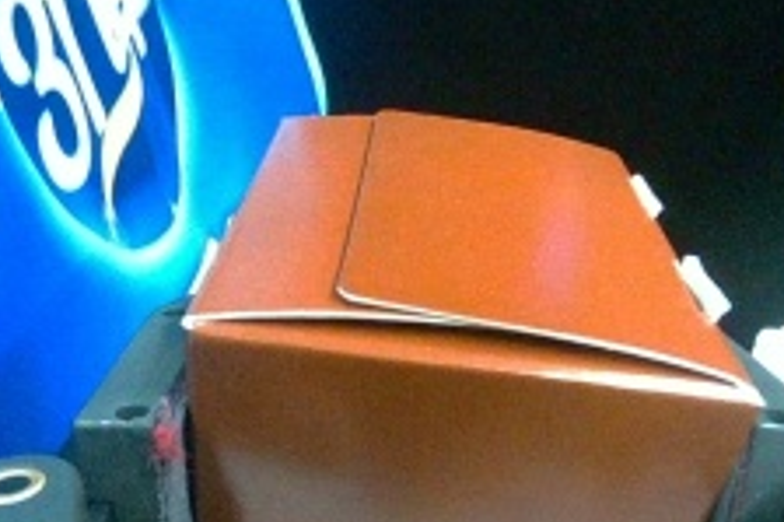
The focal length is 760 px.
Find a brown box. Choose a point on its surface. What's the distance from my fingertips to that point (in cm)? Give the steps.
Where the fingertips would meet: at (414, 339), depth ≈ 11.2 cm
Brown box: at (477, 397), depth ≈ 7.4 cm
Ahead = object depth - fingertip depth = 7.4 - 11.2 = -3.8 cm
Right of the fingertips ≈ 0.3 cm
Down from the fingertips ≈ 0.5 cm
Distance = √(ahead² + right² + down²) = √((-3.8)² + 0.3² + 0.5²) = 3.8 cm
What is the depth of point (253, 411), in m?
0.076
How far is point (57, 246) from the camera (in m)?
0.100
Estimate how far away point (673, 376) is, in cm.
7.3
